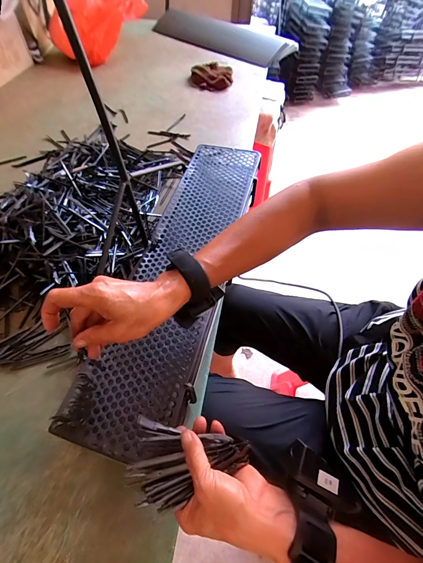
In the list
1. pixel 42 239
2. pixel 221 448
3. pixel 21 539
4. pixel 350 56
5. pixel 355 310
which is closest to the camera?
pixel 221 448

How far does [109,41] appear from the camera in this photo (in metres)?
0.907

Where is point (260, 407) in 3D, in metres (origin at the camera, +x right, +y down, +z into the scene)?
(0.081, 0.212, 0.486)

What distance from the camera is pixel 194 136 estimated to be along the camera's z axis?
763 mm

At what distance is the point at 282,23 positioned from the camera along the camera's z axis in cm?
137.6

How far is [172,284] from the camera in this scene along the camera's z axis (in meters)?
0.302

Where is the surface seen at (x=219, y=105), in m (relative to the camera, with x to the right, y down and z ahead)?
(0.022, -0.526, 0.828)

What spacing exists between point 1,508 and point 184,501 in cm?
27.1

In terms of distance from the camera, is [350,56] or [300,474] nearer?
[300,474]

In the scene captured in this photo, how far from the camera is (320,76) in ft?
5.425

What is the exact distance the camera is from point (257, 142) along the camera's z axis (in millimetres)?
1082

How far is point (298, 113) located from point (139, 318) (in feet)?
6.281

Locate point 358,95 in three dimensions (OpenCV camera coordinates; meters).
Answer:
(0.957, -1.222, 1.868)

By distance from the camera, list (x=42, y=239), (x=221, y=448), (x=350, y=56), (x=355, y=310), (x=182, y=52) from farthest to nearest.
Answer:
(x=350, y=56) > (x=182, y=52) > (x=355, y=310) > (x=42, y=239) > (x=221, y=448)

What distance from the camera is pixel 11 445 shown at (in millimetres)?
396

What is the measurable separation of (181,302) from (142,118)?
2.395ft

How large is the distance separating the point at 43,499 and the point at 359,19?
249.1 cm

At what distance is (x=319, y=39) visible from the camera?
1407 millimetres

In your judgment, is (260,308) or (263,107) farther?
(263,107)

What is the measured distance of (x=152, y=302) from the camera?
287 mm

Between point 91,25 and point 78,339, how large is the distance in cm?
110.6

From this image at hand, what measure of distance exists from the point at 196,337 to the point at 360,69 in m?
2.309

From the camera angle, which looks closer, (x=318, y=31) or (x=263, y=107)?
(x=263, y=107)
